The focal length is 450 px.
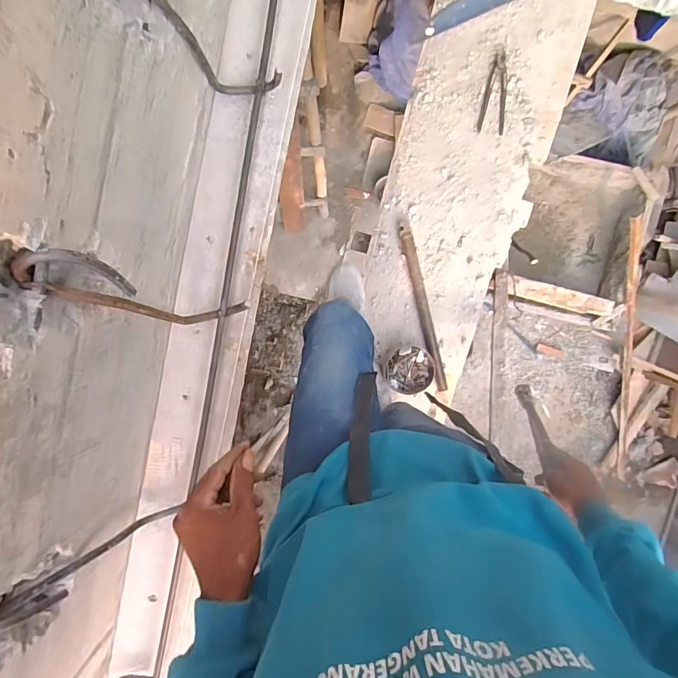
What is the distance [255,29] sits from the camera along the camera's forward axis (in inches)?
18.88

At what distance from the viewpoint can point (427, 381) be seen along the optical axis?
123.4cm

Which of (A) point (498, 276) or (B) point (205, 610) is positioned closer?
(B) point (205, 610)

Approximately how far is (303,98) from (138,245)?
1940 millimetres

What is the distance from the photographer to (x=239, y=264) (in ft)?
1.736

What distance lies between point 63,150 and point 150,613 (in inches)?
21.32

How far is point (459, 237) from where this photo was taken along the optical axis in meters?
1.201

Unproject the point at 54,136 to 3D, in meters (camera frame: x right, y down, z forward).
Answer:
(-0.173, -0.124, 0.274)

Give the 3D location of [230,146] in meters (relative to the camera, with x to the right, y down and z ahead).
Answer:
(-0.120, -0.213, 0.499)

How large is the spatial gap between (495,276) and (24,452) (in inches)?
45.12

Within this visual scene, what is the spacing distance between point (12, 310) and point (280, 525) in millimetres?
329

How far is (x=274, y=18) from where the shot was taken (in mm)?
486

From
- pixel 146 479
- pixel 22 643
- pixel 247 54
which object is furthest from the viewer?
pixel 146 479

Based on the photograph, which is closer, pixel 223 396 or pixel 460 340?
pixel 223 396

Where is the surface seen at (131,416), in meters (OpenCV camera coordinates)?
(-0.215, 0.080, 0.467)

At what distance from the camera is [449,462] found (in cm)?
49.8

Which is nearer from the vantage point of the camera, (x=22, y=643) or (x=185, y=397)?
(x=22, y=643)

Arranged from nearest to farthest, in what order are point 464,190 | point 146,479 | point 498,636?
point 498,636
point 146,479
point 464,190

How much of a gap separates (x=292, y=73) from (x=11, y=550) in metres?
0.519

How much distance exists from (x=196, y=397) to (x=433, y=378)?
825mm

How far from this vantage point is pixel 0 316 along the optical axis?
27.9cm

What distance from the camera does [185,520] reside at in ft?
1.321

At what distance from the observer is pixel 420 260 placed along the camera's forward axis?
1.224 m
